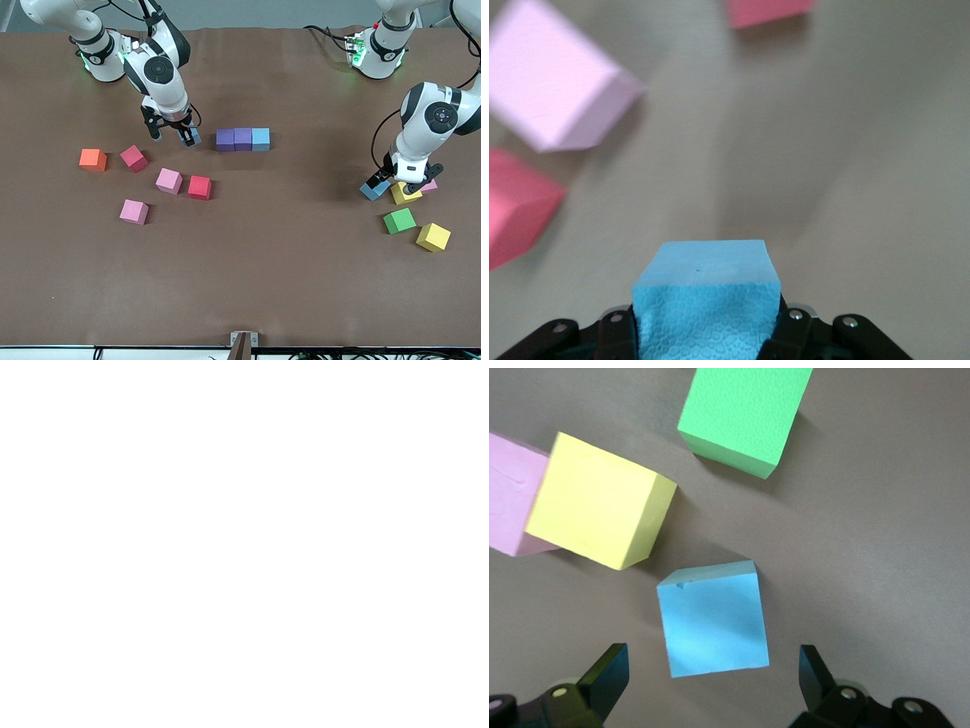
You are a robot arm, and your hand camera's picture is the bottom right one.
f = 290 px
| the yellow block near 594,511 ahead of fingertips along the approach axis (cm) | 1.1 |
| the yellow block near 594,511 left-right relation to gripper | left |
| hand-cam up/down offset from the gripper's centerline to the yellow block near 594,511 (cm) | up: 8.5 |
